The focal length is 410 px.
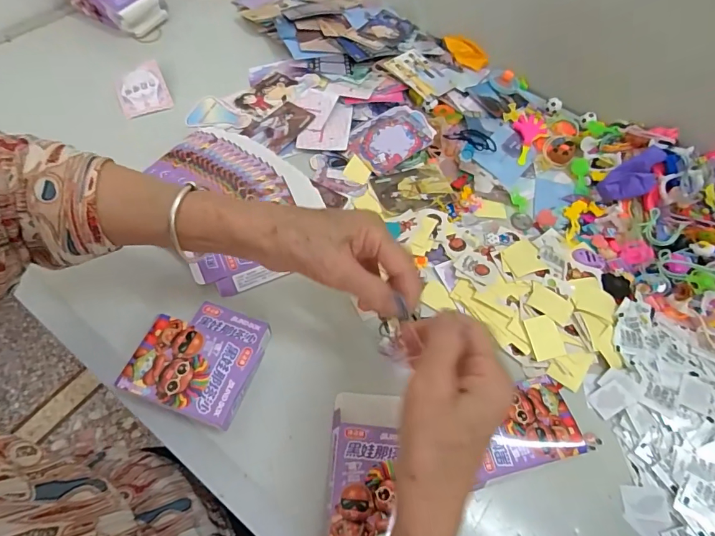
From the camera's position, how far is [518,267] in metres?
0.426

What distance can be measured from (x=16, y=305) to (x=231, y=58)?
2.797 feet

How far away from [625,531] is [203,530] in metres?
0.338

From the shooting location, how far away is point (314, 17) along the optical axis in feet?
2.033

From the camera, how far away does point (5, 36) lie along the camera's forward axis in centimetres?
57.9

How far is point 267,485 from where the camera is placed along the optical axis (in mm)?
328

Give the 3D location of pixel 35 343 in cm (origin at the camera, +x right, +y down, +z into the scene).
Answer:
(-78.6, 18.3, 100.6)

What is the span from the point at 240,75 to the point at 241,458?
612mm

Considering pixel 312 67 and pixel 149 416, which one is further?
pixel 312 67

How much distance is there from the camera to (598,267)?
17.24 inches

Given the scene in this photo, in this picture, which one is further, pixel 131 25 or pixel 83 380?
pixel 83 380

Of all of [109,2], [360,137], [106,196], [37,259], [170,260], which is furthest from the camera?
[109,2]

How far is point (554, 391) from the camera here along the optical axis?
35.6 cm

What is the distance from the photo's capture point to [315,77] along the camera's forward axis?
556 millimetres

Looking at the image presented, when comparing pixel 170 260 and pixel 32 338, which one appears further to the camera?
pixel 32 338

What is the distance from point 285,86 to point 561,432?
0.513 meters

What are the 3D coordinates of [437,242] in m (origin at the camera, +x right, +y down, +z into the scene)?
(0.087, -0.027, 0.448)

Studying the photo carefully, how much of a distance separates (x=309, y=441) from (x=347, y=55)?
1.621 feet

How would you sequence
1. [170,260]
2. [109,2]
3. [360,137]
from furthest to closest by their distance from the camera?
[109,2] > [360,137] > [170,260]

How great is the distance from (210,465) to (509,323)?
29.3 centimetres

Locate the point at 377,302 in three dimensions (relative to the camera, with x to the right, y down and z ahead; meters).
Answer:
(0.014, 0.024, 0.281)

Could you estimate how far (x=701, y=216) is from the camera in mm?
444

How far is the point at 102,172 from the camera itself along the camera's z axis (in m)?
0.276
